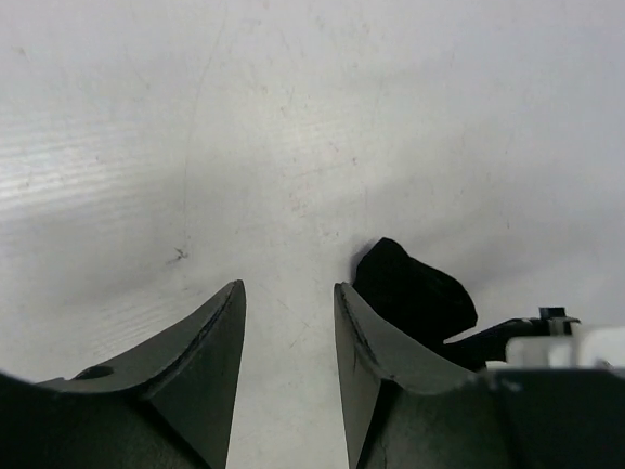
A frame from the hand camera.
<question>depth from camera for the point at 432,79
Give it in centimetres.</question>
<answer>34.1</answer>
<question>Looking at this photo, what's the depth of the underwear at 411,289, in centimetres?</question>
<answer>30.8</answer>
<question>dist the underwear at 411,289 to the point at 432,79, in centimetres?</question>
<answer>16.8</answer>
